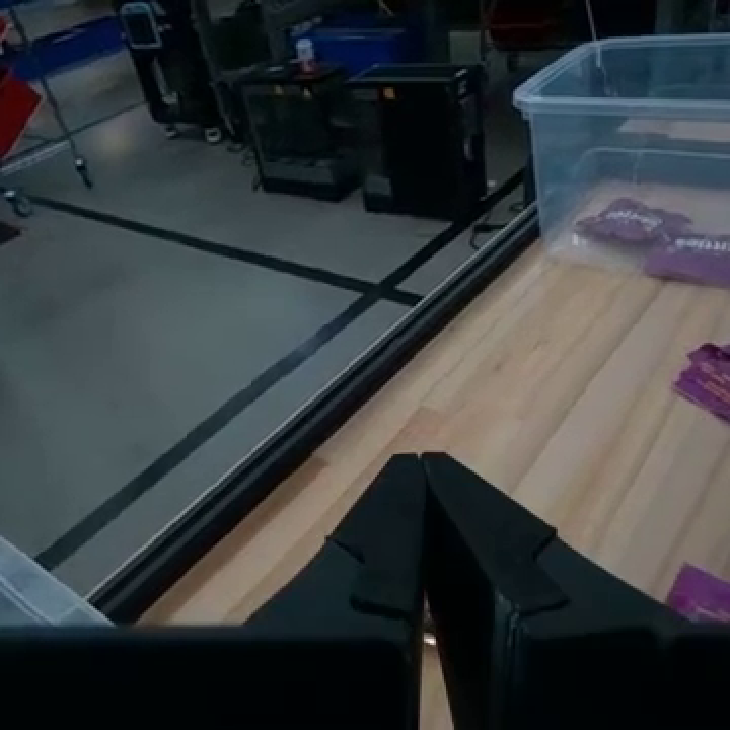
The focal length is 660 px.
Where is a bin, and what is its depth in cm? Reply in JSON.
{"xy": [710, 120], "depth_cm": 44.3}
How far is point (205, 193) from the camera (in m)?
3.31
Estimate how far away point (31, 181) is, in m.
3.92
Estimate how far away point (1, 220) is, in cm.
350.6
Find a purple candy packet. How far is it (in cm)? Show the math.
Pixel: (629, 222)
Opposite edges: (582, 221), (690, 221)
Apparent size = 690 - 582 = 108 px
Real size: about 8.3 cm
Distance from the camera = focal length * real size / apparent size = 660 * 8.3 / 108 = 50.7 cm
